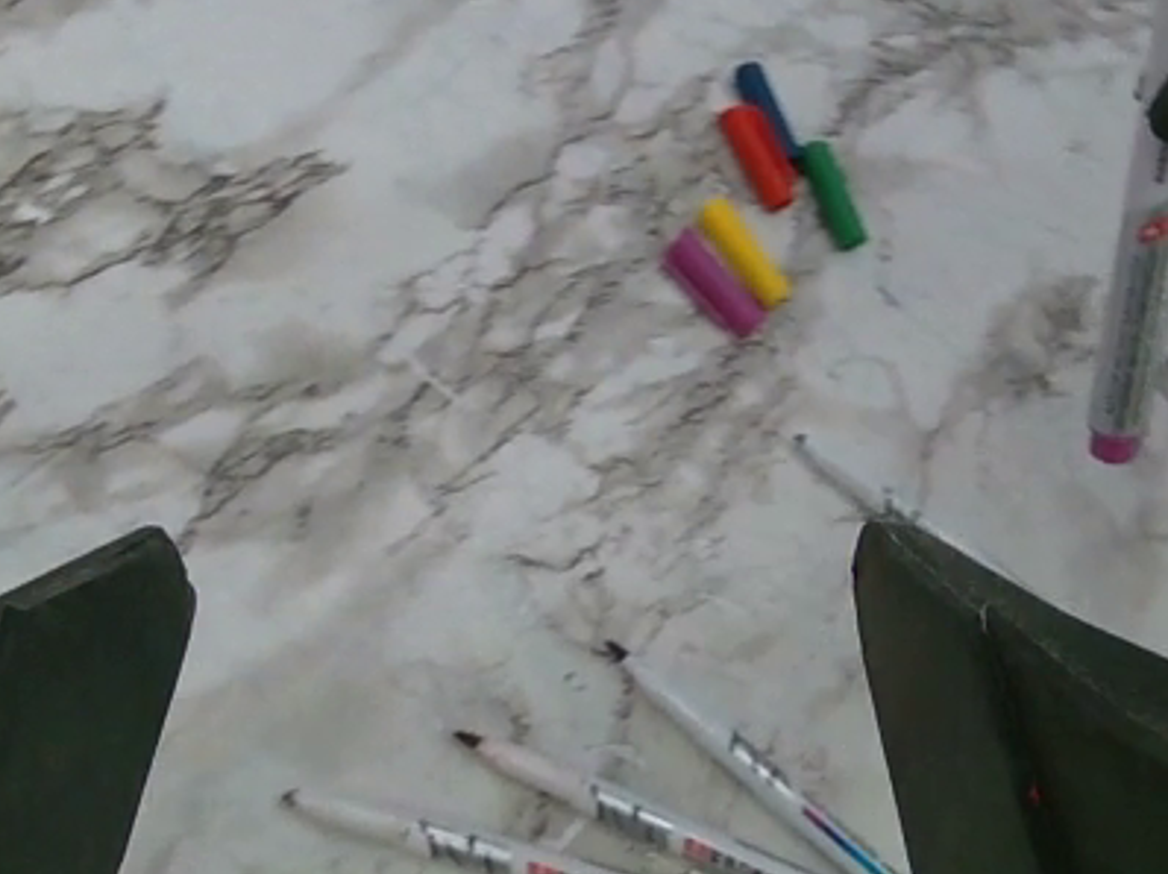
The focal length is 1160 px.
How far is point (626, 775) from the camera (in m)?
0.317
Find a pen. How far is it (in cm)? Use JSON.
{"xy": [600, 802], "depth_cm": 30.3}
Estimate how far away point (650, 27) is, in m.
0.431
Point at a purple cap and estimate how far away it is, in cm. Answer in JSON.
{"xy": [691, 262], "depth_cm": 38.4}
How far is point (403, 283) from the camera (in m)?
0.350
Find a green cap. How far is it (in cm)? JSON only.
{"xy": [820, 165], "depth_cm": 42.2}
